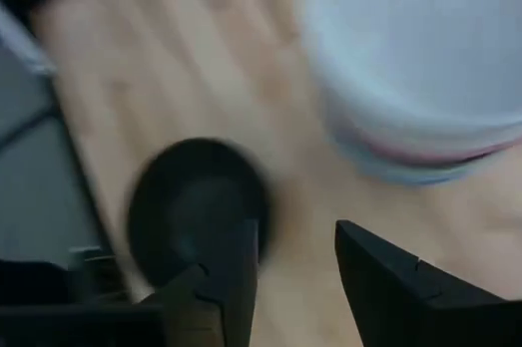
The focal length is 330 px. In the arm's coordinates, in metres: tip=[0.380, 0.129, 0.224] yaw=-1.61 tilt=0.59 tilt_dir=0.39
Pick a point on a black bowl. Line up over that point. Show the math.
Black bowl: pixel (196, 215)
Going straight down, the gripper lands at: (345, 235)
Offset right in the image ≈ -0.154 m
Offset up in the image ≈ 0.021 m
Image right, in the arm's axes = (cos(yaw), sin(yaw)) = (cos(-1.61), sin(-1.61)) = (-0.039, -0.999)
Image up, in the arm's axes = (-sin(yaw), cos(yaw)) = (0.999, -0.039)
Move = offset right · image right + offset up · image up = -0.154 · (-0.039, -0.999) + 0.021 · (0.999, -0.039) = (0.027, 0.153) m
Goal = tip + move = (0.380, 0.129) + (0.027, 0.153) = (0.407, 0.282) m
Distance to move = √(0.027² + 0.153²) = 0.155 m
Lined up to begin with (within 0.02 m)? 0.155 ≥ 0.02, so no
